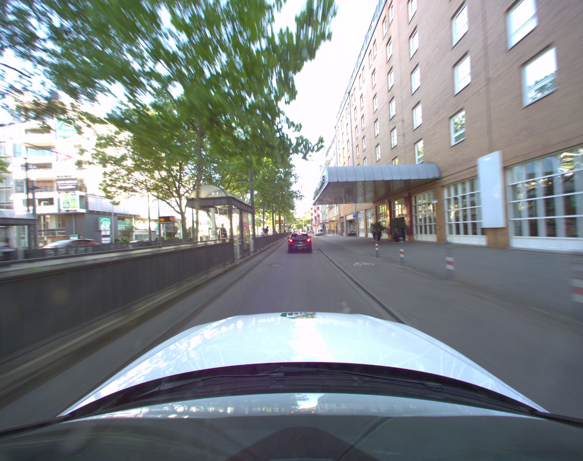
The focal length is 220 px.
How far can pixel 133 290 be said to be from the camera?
11.2 feet

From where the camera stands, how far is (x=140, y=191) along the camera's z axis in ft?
102

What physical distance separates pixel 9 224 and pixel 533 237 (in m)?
25.4

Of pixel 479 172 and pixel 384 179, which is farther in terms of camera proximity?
pixel 384 179

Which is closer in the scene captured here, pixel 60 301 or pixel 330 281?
pixel 60 301

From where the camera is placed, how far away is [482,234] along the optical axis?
11789mm

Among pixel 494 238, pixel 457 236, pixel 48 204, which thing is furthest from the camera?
pixel 48 204

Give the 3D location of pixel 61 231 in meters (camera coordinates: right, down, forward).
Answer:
(-43.29, 0.48, 40.38)

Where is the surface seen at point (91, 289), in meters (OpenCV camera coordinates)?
(-2.53, 0.74, 2.71)

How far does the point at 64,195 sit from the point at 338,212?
50653mm

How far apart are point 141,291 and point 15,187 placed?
6531 centimetres

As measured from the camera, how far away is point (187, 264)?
16.6 feet

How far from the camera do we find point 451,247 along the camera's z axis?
12.1 metres

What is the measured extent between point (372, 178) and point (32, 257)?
73.1 ft

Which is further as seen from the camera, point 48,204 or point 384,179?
point 48,204

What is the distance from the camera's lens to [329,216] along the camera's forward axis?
5944cm

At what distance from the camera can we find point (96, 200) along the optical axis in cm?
4235

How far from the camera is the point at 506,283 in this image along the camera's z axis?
508 cm

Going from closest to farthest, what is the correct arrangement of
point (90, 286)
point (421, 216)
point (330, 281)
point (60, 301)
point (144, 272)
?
point (60, 301)
point (90, 286)
point (144, 272)
point (330, 281)
point (421, 216)

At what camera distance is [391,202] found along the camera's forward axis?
2192 cm

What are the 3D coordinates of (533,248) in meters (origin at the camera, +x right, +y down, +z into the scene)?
(9.92, 0.79, 9.09)

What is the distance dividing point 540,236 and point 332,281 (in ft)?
35.6

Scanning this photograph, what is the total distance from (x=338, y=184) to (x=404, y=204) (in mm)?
7718
